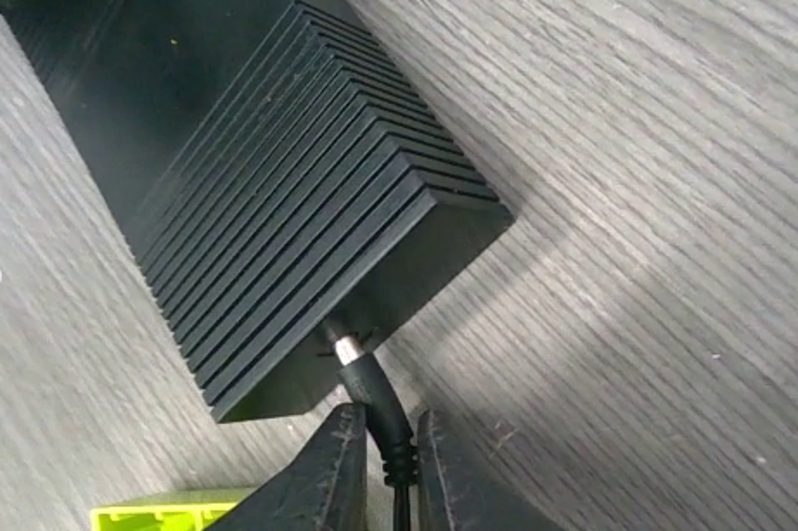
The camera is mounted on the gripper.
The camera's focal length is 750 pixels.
Do we move right or left to line up with the ribbed black box at pixel x=303, y=204?

left

